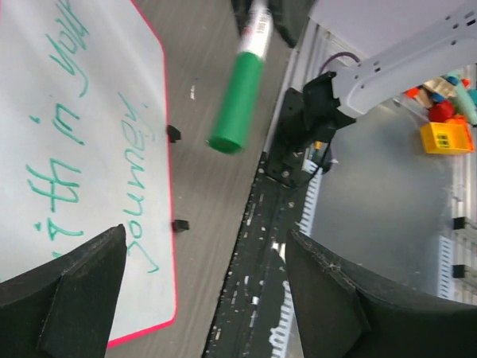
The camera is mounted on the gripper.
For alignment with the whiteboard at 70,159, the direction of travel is left.
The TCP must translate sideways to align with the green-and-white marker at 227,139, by 8 mm to the right.
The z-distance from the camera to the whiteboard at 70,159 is 289 mm.
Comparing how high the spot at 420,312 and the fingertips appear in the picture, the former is lower.
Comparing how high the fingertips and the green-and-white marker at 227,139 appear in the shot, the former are lower.
